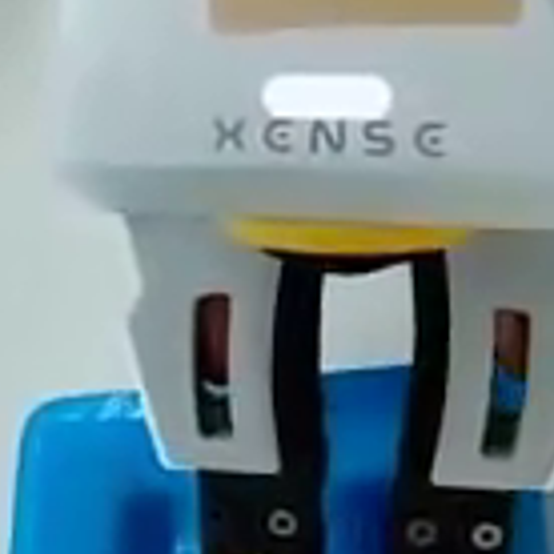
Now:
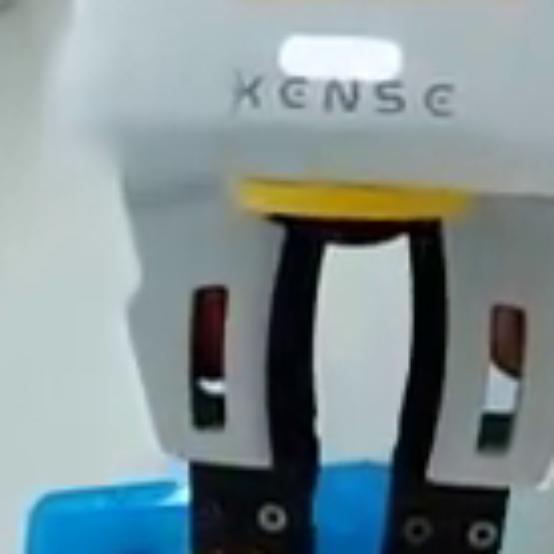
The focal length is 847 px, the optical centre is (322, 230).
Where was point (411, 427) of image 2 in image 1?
moved
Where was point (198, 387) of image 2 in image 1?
moved
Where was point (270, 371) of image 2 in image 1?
moved
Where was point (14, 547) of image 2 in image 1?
out of view
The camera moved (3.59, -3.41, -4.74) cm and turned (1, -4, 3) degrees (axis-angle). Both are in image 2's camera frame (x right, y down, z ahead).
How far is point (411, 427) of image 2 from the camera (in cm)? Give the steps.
In image 1: it moved, so can't triangulate
Depth ≈ 15.0 cm
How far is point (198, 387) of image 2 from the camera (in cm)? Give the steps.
In image 1: it moved, so can't triangulate
Depth ≈ 15.1 cm
